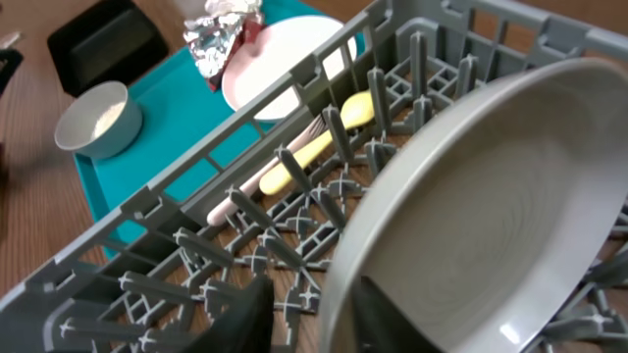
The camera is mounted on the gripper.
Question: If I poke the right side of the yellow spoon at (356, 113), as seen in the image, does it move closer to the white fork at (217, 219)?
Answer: yes

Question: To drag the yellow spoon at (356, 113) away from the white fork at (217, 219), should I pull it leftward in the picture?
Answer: no

